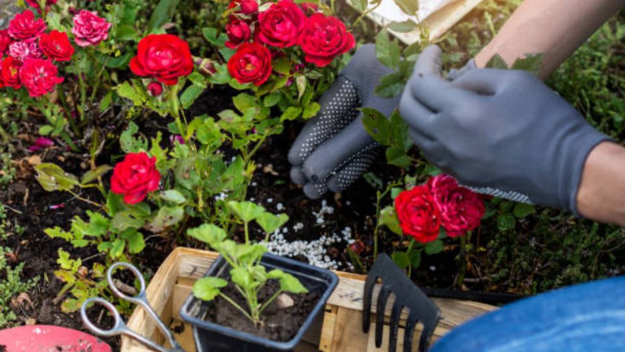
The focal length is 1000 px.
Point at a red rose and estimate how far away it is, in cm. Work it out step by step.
Pixel: (163, 58)
Endpoints: (132, 58), (192, 59)
Apparent span = sqrt((192 - 132)^2 + (59 - 58)^2) = 60 px
Actual span ≈ 5.3 cm
Depth = focal length * actual span / apparent span = 1000 * 5.3 / 60 = 88.3 cm
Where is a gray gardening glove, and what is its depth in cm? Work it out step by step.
Pixel: (499, 132)
Endpoints: (405, 87), (581, 171)
Apparent span = sqrt((581 - 405)^2 + (171 - 87)^2) = 195 px
Actual span ≈ 16.3 cm
Depth = focal length * actual span / apparent span = 1000 * 16.3 / 195 = 83.6 cm
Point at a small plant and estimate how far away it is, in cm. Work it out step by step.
Pixel: (245, 261)
Endpoints: (233, 201), (256, 325)
Apparent span = sqrt((256 - 233)^2 + (325 - 201)^2) = 126 px
Actual span ≈ 9.9 cm
Depth = focal length * actual span / apparent span = 1000 * 9.9 / 126 = 78.6 cm
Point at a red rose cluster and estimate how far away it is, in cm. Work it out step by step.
Pixel: (438, 209)
Endpoints: (397, 212), (483, 205)
Apparent span = sqrt((483 - 397)^2 + (212 - 205)^2) = 86 px
Actual span ≈ 7.3 cm
Depth = focal length * actual span / apparent span = 1000 * 7.3 / 86 = 84.9 cm
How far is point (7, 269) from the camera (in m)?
1.055
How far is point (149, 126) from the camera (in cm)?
120.3
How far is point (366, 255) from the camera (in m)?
1.082
